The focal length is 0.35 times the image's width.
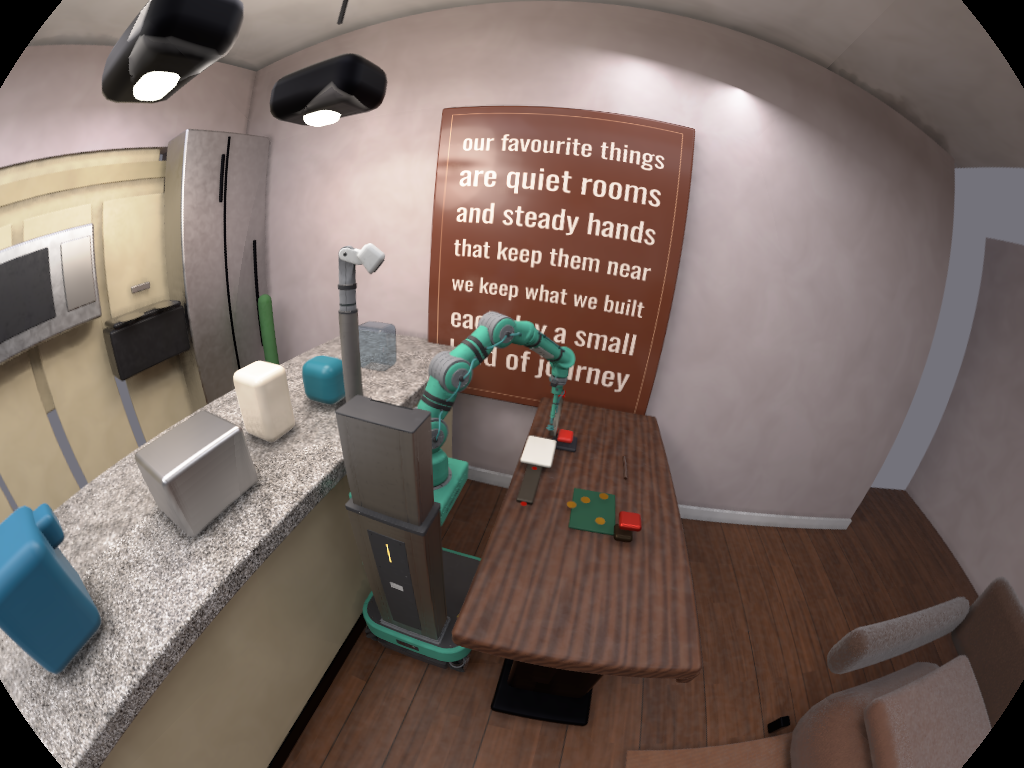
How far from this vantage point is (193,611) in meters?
0.433

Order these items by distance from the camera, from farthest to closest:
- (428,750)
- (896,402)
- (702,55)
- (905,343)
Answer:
(896,402) → (905,343) → (702,55) → (428,750)

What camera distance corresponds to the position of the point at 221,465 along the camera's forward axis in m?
0.700

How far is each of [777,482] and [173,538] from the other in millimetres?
3150

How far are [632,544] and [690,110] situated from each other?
206.3 cm

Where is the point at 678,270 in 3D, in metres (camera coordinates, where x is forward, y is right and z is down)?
(1.626, 0.852, -0.581)

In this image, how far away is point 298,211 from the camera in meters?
2.017

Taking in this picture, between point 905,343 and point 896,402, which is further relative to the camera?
point 896,402

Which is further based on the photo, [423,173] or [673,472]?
[673,472]

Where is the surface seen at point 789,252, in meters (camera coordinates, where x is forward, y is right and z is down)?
(1.465, 1.542, -0.731)

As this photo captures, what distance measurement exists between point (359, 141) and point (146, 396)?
2.293 m

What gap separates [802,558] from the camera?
1.765 meters

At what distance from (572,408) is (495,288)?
786 millimetres

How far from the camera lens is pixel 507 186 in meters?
1.648

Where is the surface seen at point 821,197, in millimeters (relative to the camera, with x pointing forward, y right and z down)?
(1273, 1751, -1055)

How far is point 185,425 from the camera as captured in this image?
71.1cm

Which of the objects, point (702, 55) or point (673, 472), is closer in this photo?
point (702, 55)

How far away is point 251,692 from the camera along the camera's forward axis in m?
0.590

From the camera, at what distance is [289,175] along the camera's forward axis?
1.918 meters

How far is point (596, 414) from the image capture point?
193.0 cm

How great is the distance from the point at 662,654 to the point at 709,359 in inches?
62.65

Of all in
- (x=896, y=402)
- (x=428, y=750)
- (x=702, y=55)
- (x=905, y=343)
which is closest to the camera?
(x=428, y=750)

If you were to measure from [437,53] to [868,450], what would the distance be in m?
4.010
